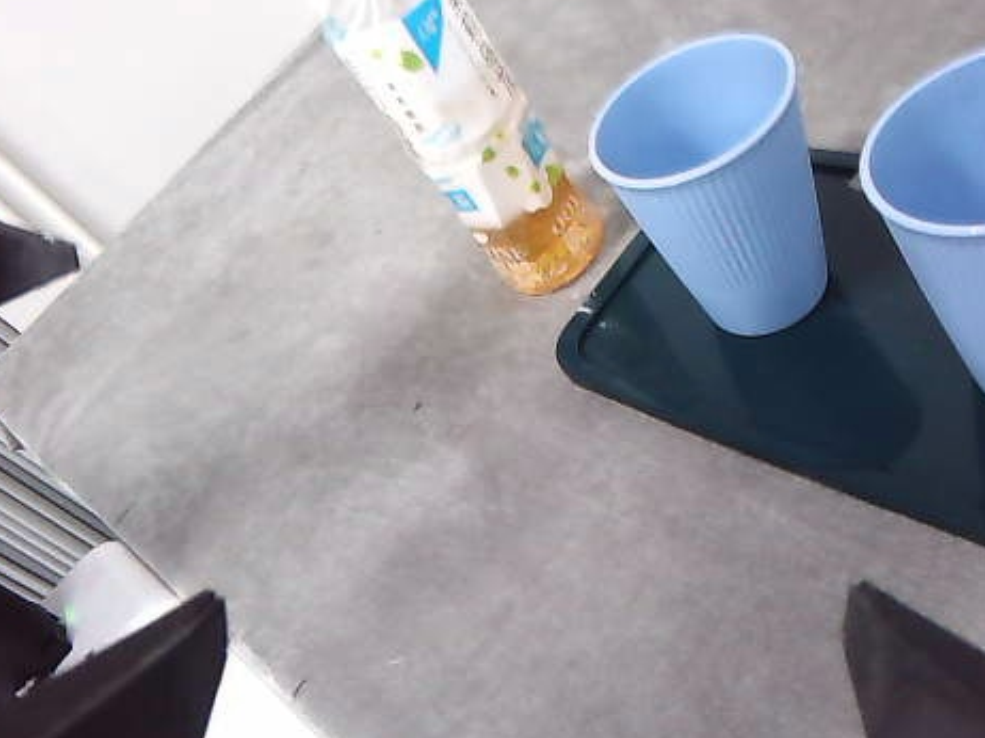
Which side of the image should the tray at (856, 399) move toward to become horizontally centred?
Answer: left
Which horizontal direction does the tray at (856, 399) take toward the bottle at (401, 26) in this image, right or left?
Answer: left
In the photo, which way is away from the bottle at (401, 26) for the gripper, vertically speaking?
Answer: down
